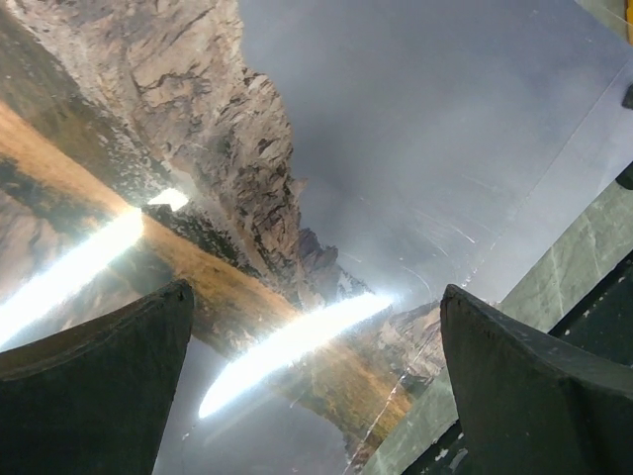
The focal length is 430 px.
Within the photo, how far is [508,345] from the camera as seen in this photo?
8.9 cm

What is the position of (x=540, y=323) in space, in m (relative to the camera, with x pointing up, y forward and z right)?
(-0.059, 0.289, 0.156)

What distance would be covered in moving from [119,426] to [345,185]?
16.8cm

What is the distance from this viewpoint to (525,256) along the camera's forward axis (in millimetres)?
274

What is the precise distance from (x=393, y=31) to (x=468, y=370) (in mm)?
192

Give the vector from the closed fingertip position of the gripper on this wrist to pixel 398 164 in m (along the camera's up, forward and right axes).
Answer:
(0.060, 0.093, 0.047)

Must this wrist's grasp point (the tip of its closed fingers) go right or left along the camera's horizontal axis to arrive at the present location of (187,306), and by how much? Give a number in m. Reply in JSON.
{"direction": "left", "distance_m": 0.043}

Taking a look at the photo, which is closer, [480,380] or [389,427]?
[480,380]

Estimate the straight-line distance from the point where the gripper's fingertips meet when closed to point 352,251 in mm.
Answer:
96

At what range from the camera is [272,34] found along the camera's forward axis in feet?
0.724

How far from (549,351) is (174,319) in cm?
10.3

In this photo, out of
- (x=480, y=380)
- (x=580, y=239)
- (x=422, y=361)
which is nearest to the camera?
(x=480, y=380)

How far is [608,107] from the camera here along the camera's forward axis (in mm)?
238

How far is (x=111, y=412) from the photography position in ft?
0.315

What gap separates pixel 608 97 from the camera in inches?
9.30

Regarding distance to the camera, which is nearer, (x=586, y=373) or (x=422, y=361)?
(x=586, y=373)

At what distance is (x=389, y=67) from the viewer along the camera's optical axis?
23.6 cm

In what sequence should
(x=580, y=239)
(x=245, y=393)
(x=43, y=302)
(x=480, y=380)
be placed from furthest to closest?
(x=580, y=239) > (x=245, y=393) > (x=43, y=302) > (x=480, y=380)

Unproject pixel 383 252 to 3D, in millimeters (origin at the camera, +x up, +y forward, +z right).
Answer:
(-9, 247, 39)

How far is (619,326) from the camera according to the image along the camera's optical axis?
0.305 metres

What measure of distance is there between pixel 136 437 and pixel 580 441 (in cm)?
9.9

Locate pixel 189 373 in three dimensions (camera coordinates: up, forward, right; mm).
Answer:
(-72, 228, -67)

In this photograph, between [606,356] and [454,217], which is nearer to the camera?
[454,217]

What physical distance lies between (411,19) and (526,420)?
0.221m

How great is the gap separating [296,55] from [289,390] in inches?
7.23

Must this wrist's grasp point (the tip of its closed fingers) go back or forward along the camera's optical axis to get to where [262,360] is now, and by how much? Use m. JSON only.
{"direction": "forward", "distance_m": 0.088}

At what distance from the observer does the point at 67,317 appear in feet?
0.684
